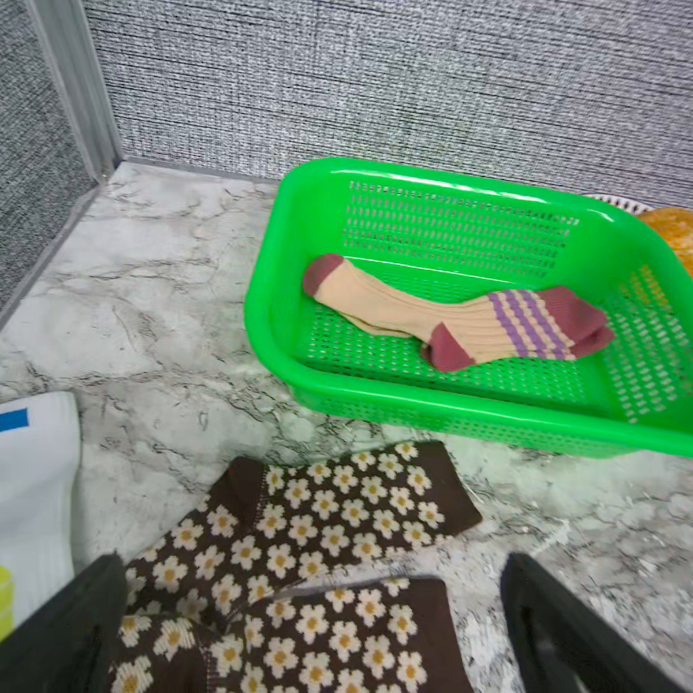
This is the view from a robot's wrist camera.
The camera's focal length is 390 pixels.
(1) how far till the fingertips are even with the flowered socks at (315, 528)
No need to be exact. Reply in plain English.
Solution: Along where the gripper points, the separation between its tips and the flowered socks at (315, 528) is 5 in.
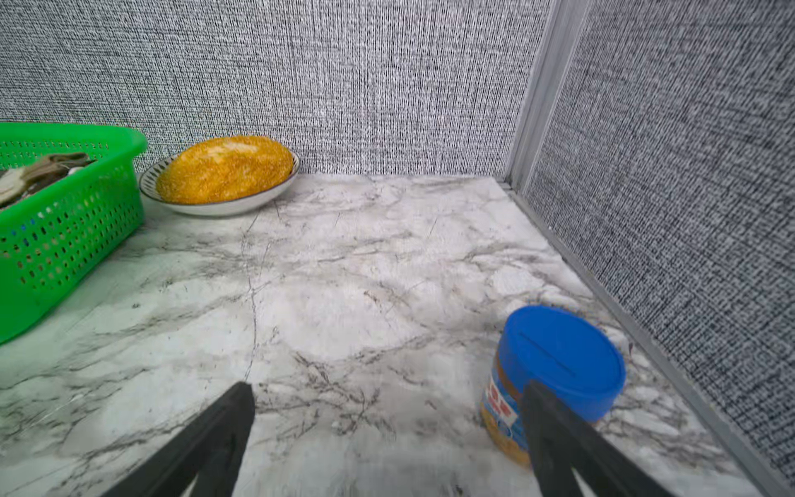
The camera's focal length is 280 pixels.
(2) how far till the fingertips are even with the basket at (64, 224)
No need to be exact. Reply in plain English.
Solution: Along where the gripper points, the separation between its tips and the basket at (64, 224) is 6 in.
